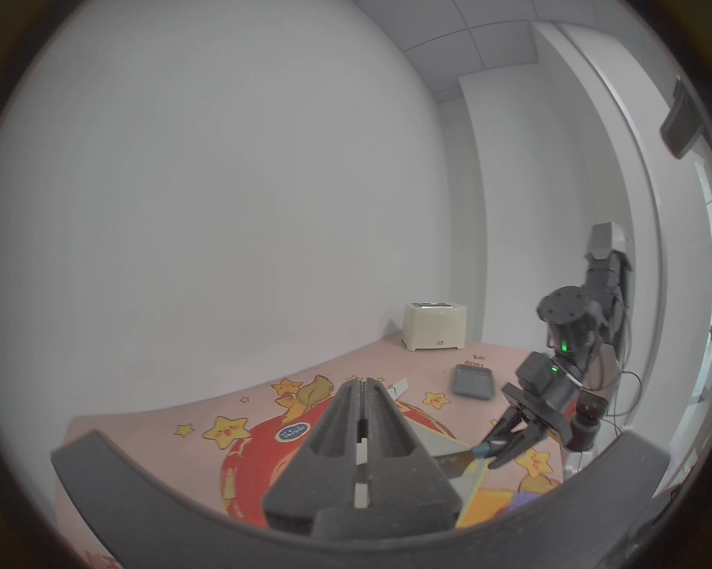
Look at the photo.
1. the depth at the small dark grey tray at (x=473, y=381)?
0.419 meters
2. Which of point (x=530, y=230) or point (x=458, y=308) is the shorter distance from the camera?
Point (x=458, y=308)
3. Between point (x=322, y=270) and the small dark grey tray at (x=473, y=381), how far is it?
0.507 meters
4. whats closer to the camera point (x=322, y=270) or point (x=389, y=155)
Point (x=322, y=270)
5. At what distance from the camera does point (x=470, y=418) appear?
0.300 meters
